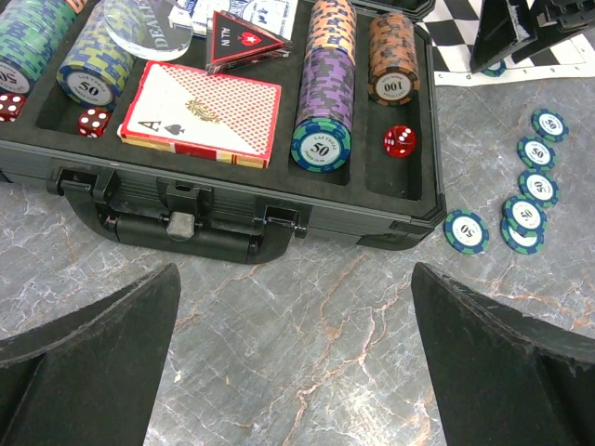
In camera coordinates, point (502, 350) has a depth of 0.083 metres.
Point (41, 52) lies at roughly 0.258 metres from the camera.
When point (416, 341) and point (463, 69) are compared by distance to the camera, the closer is point (416, 341).
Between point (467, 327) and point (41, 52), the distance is 0.295 metres.
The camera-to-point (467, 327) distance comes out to 0.100 metres.
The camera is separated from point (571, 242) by 0.349 metres.
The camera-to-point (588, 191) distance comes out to 0.377 metres.
